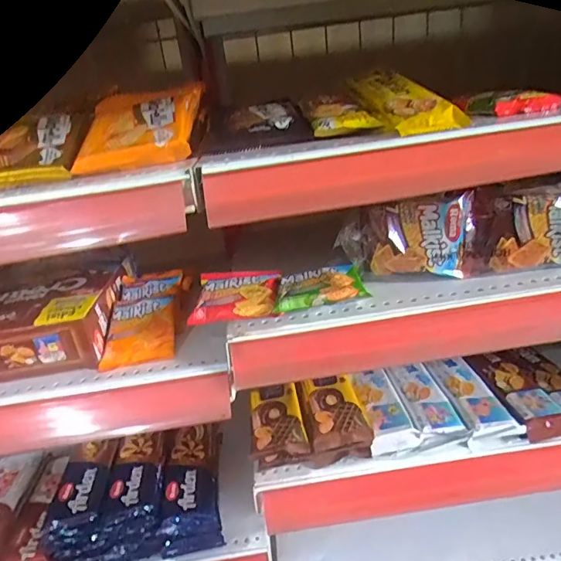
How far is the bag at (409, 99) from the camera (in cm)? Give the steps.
Endpoints: (348, 83), (470, 123)
Physical size ~ 12.1 cm
Size in pixels = sqrt((470 - 348)**2 + (123 - 83)**2) = 128 px
Focal length ~ 450 px
Distance = focal length * physical size / size in pixels = 450 * 12.1 / 128 = 42.5 cm
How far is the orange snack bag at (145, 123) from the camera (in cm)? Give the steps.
Endpoints: (71, 173), (203, 84)
Physical size ~ 15.5 cm
Size in pixels = sqrt((203 - 71)**2 + (173 - 84)**2) = 159 px
Distance = focal length * physical size / size in pixels = 450 * 15.5 / 159 = 43.9 cm
